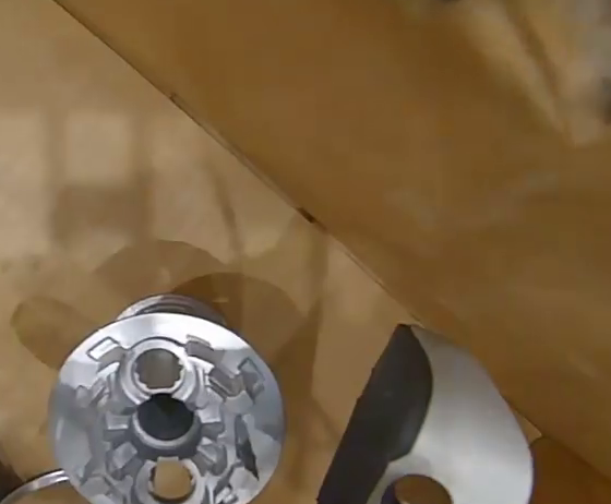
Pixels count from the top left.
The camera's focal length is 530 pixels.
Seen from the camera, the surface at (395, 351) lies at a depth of 10.6 cm.
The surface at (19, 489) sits 16.3 cm from the camera.
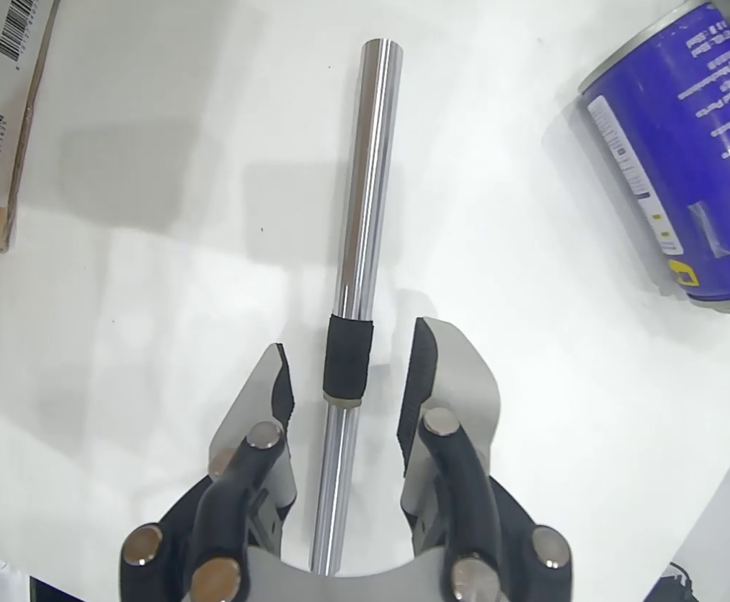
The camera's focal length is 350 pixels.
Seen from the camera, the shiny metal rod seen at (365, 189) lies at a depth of 14.0 cm.
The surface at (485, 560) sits 5.7 cm from the camera.
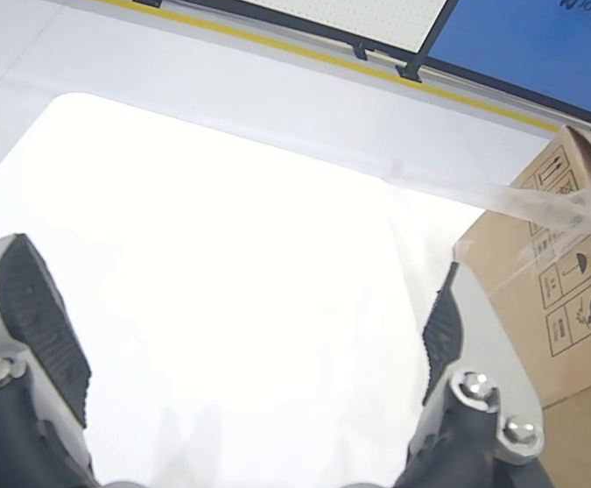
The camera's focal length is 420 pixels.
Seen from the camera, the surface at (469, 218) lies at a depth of 53.2 cm.
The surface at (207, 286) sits 33.6 cm from the camera.
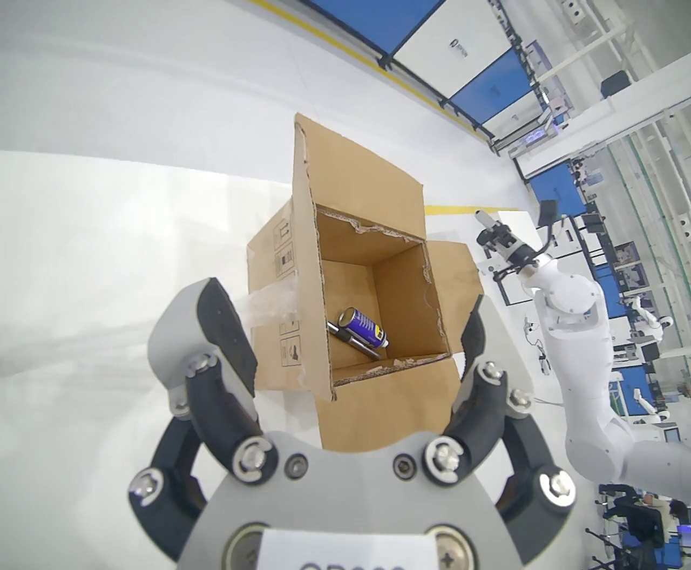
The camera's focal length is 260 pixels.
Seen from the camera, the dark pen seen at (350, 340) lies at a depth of 49.7 cm.
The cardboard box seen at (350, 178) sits 39.1 cm from the camera.
